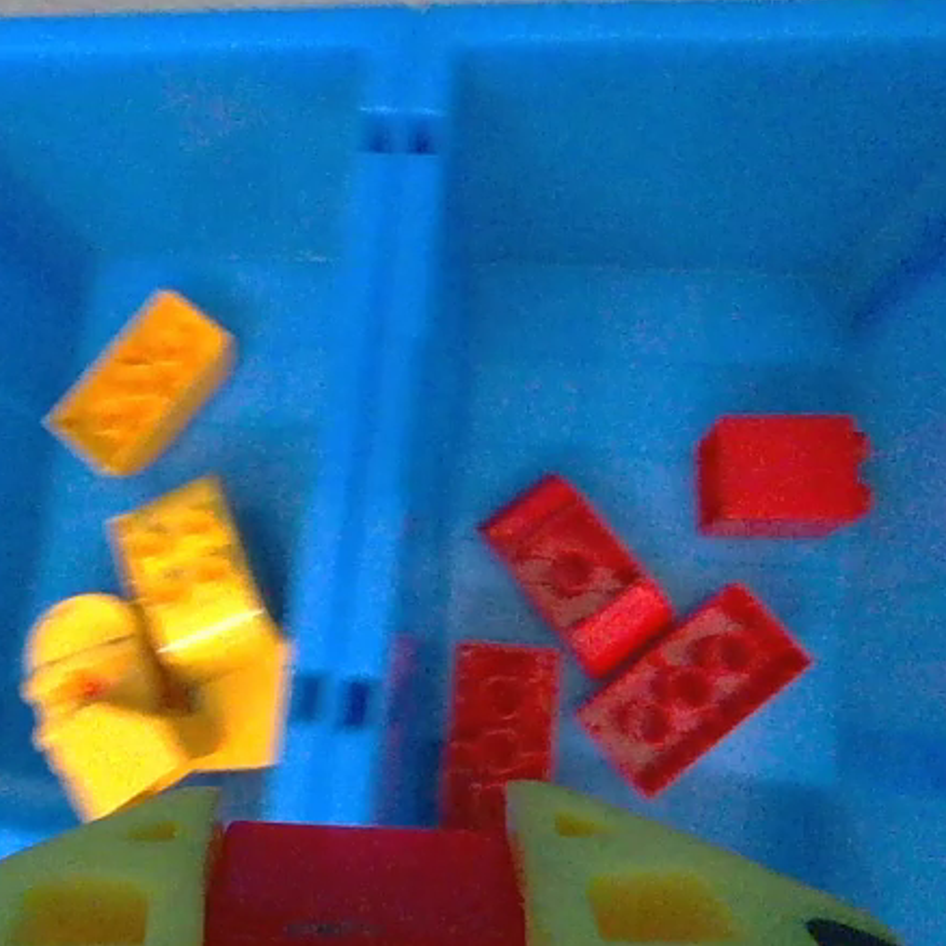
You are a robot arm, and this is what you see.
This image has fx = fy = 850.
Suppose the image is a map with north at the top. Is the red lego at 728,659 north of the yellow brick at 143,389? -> No.
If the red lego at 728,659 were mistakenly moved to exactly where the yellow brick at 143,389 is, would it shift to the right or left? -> Left.
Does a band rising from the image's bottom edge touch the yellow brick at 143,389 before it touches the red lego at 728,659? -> No.
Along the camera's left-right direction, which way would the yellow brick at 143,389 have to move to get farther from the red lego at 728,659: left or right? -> Left.
